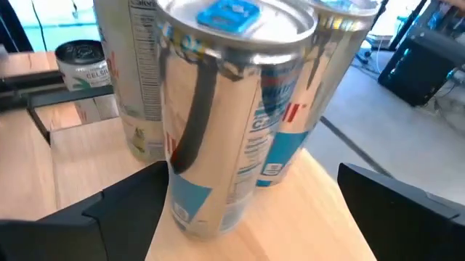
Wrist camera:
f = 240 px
The alignment correction needed for the blue can seen at 219,117 in the tool frame is 1.7cm to the left and 3.2cm up.
